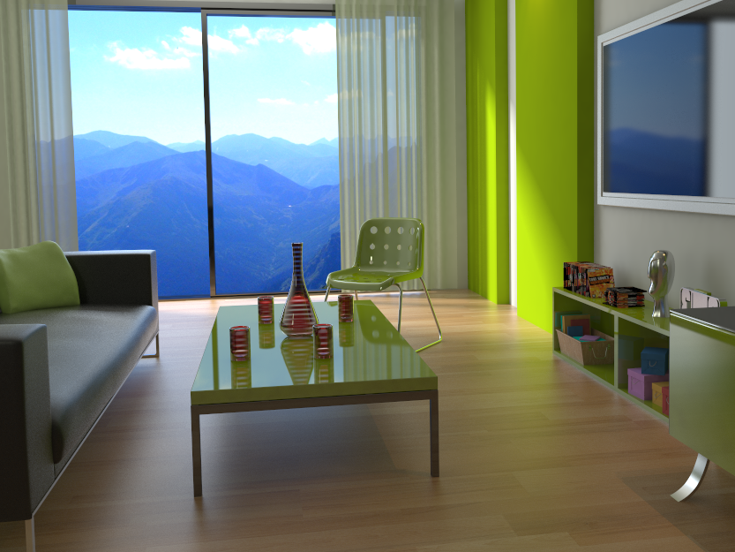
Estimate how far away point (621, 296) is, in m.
3.759
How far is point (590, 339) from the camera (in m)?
4.163
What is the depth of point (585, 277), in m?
4.123
